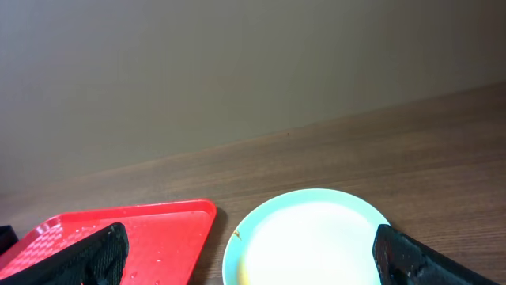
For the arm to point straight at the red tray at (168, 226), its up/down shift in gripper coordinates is 224 millimetres down.
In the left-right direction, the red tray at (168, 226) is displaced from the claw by 135 millimetres left.
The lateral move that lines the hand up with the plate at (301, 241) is 61 millimetres right.
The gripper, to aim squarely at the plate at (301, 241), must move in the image down.
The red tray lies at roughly 411 millimetres from the camera.
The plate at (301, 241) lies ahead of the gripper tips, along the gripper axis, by 160 millimetres.
